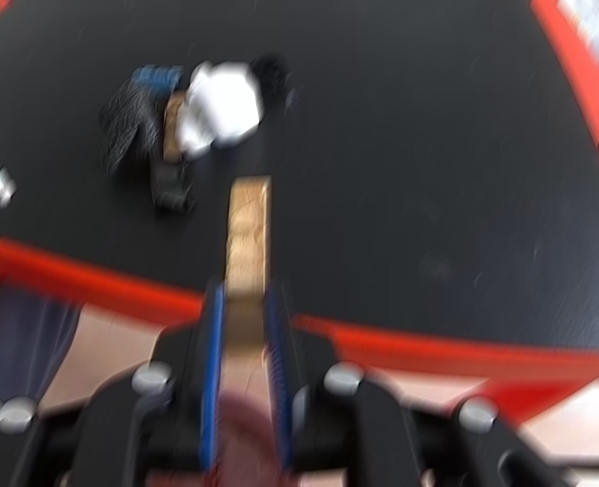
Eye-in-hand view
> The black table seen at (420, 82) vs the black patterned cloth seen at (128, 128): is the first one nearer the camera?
No.
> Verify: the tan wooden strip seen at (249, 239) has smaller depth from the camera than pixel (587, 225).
Yes.
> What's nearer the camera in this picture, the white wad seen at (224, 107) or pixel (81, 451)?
Pixel (81, 451).
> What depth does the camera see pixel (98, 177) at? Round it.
About 26 centimeters.
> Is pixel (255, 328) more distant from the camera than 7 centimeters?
Yes.
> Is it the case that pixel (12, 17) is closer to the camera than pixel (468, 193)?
No.
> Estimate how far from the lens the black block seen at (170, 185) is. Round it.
About 24 centimeters.
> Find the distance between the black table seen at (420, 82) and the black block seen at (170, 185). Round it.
About 20 centimeters.
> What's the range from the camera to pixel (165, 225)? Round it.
About 24 centimeters.
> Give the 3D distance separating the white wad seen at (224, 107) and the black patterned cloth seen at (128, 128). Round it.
About 6 centimeters.
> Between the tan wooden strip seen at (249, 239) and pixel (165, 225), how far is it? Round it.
About 12 centimeters.
